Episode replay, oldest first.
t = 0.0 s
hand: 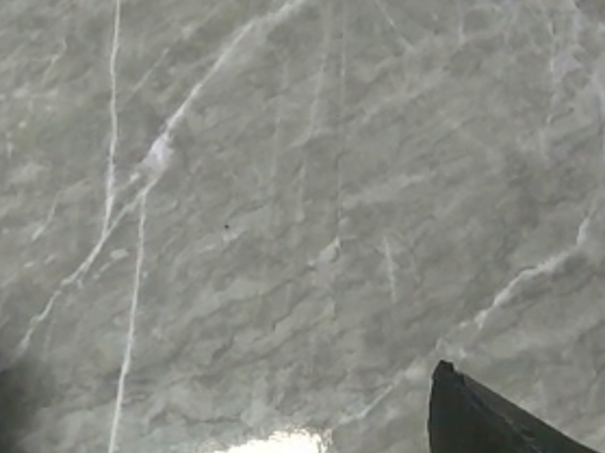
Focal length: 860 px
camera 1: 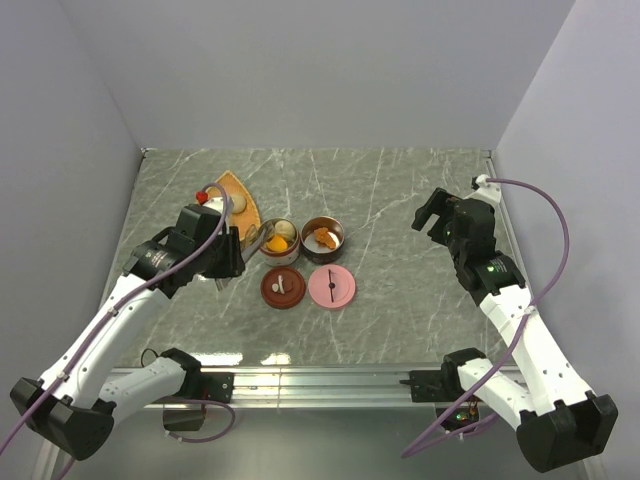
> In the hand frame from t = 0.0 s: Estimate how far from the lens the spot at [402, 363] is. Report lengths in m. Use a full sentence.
The distance from the camera to the spot at [402, 363] comes out to 0.364 metres.
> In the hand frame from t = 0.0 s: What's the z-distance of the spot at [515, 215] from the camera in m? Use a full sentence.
The camera is separated from the spot at [515, 215] by 0.371 metres.
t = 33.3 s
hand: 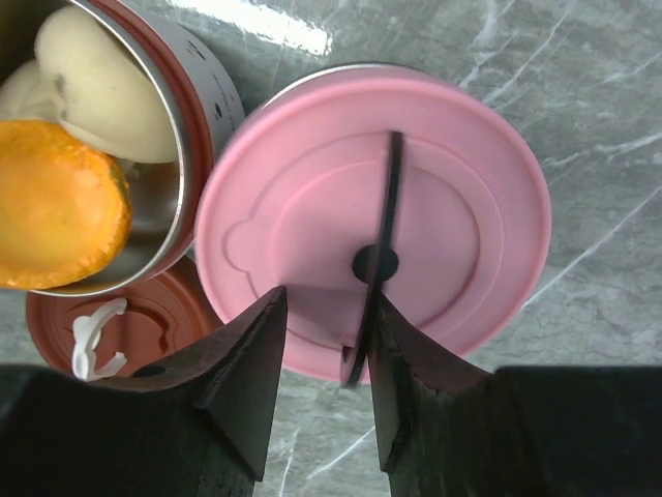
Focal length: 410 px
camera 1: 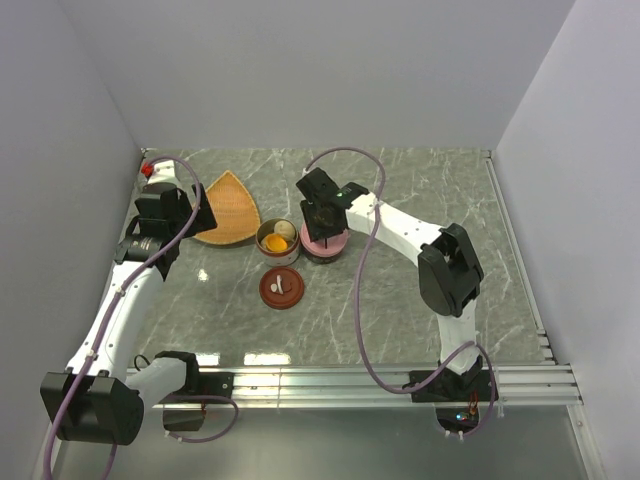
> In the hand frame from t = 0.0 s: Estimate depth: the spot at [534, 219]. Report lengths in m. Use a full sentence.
Looking through the camera, the spot at [534, 219] is about 0.368 metres away.
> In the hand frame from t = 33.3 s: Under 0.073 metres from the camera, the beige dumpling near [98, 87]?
no
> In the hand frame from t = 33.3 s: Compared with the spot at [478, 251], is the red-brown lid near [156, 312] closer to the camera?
no
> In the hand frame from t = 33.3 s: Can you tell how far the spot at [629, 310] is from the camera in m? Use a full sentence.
The depth of the spot at [629, 310] is 0.235 metres.
